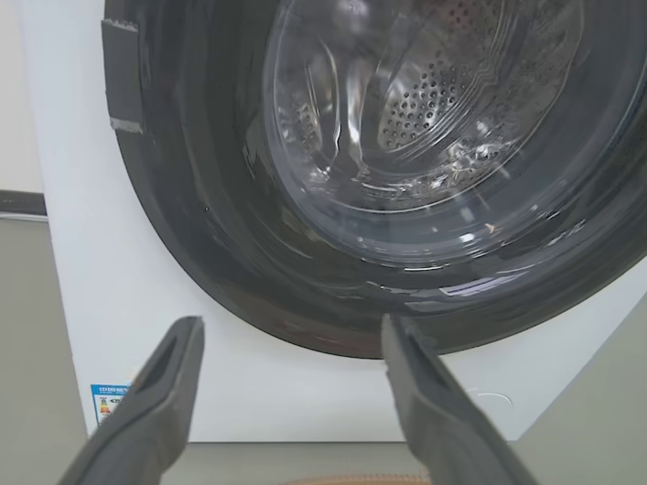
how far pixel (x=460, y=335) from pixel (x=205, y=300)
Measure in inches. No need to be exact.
10 in
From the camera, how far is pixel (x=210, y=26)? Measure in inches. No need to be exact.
11 in
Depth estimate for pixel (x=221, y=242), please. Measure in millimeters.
359 mm
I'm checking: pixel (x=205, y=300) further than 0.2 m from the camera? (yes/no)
Yes
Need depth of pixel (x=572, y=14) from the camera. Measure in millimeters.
379 mm
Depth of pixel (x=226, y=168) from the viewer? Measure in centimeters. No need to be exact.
34 cm
